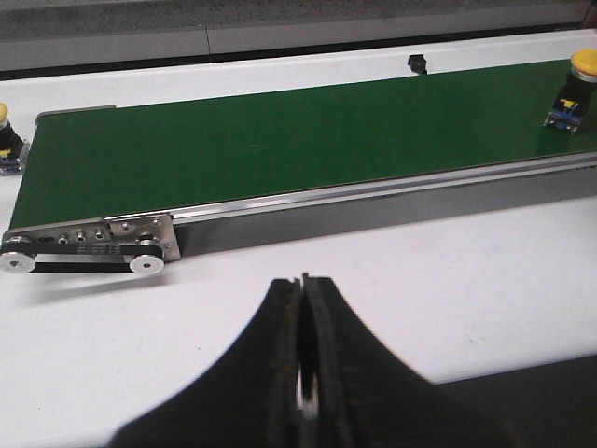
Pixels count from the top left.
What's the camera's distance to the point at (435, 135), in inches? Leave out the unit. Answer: 17.8
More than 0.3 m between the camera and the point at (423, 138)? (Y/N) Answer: Y.
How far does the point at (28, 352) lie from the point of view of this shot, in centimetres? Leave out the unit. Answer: 37.5
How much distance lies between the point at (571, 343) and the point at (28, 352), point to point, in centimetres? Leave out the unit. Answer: 44.7
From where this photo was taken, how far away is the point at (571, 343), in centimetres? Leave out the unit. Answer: 38.4
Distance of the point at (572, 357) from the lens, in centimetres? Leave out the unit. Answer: 37.8
